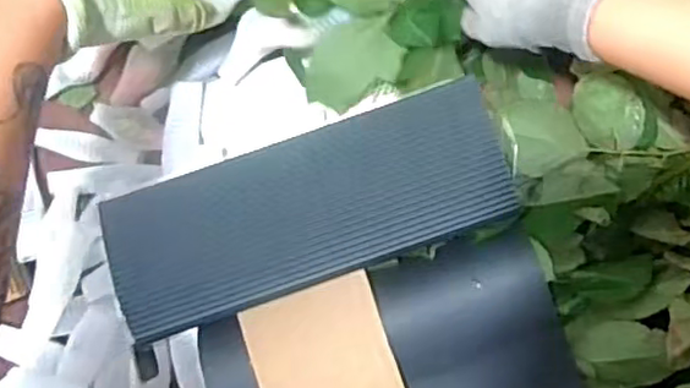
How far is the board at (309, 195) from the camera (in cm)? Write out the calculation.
Endpoints: (110, 277), (502, 140)
Physical size ≈ 21.8 cm
Size in pixels = √((502 − 110)² + (277 − 140)²) = 415 px
Focal length ≈ 750 px
Distance from the camera = focal length × physical size / size in pixels = 750 × 21.8 / 415 = 39.4 cm
